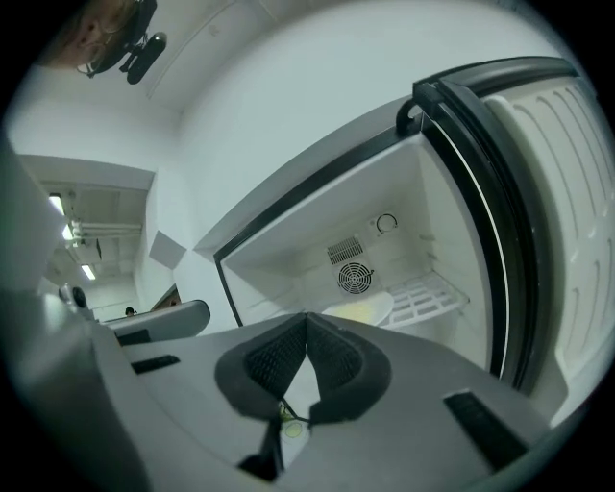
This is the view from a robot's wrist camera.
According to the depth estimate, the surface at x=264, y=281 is 335 mm from the camera.
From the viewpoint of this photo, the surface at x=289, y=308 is 358 mm away.
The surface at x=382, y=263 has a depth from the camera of 311 mm.
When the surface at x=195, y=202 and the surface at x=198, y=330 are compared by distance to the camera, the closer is the surface at x=198, y=330.
